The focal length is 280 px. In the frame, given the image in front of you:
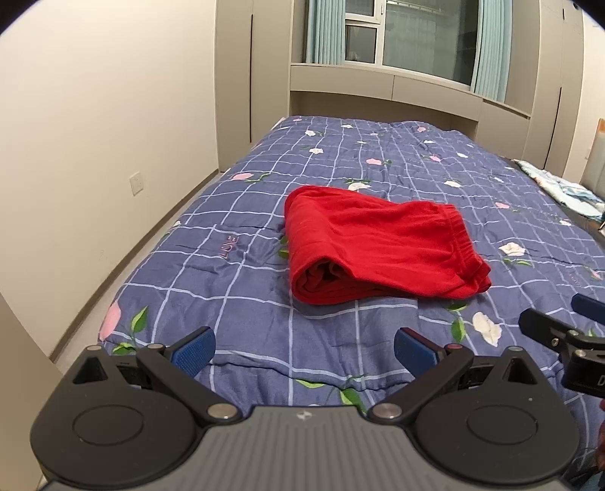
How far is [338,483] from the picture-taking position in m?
0.04

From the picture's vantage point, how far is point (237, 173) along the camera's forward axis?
1.903 feet

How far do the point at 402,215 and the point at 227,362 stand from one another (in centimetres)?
28.9

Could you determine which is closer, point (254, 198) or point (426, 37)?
point (254, 198)

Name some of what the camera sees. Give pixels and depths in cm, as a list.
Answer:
- socket (137, 183): 113.6 cm
- red pants (381, 246): 32.4 cm
- bed (241, 291): 28.8 cm
- plain cream wall (94, 132): 79.0 cm

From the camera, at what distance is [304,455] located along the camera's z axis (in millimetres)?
47

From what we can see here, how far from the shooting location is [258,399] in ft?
0.63

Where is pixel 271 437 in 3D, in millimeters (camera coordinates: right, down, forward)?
(-7, 38, 52)

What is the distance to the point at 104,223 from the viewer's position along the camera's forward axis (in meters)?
0.97

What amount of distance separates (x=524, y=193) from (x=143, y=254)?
1.59m

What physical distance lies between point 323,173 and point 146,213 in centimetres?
107.1

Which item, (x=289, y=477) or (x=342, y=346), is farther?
(x=342, y=346)

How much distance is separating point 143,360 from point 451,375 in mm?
100

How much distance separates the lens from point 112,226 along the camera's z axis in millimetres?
1023

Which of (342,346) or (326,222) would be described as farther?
(326,222)

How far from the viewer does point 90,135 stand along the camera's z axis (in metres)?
0.77

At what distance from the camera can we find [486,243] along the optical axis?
0.42 m

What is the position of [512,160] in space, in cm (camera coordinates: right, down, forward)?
(120.5, -59.3, 122.3)
